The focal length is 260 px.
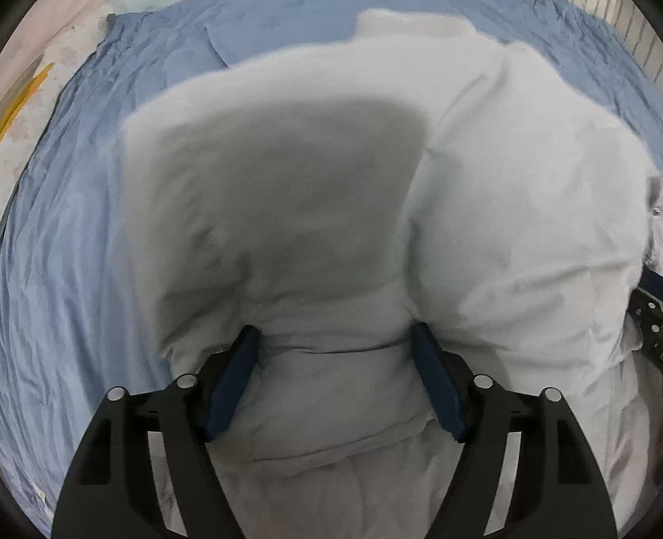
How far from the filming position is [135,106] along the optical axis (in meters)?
0.228

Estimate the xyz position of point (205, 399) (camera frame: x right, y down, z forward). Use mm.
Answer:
(-38, 39, 66)

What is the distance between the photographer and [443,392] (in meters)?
0.077

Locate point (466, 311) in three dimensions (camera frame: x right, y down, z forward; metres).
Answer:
(0.064, 0.020, 0.113)

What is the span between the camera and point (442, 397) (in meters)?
0.077

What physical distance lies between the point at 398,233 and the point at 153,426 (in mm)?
126

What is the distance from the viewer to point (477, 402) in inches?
2.57

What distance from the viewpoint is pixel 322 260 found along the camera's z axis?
118mm

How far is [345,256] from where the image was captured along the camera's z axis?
118mm

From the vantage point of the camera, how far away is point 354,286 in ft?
0.391

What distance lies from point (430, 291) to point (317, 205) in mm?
65

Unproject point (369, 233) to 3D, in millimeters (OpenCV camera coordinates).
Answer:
(17, -16, 118)

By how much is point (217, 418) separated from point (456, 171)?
0.145 metres

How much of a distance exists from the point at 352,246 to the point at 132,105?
36.9 centimetres

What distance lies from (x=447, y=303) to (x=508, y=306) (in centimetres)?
3.2

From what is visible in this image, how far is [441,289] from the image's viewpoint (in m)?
0.117

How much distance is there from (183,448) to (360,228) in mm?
106

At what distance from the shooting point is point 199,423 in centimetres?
5.9
